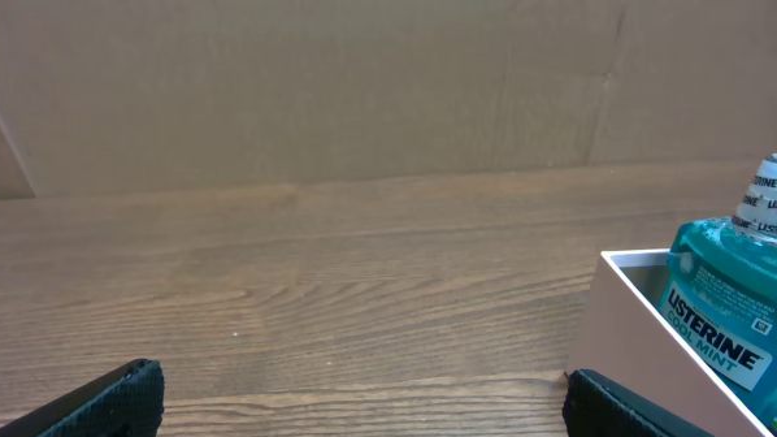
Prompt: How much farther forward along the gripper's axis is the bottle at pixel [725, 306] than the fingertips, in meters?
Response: 0.090 meters

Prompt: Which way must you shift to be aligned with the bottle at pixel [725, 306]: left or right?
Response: right

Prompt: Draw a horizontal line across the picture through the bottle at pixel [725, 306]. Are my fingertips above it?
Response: no

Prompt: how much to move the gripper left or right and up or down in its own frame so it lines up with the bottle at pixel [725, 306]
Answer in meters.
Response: right by 0.170 meters / down by 0.043 meters

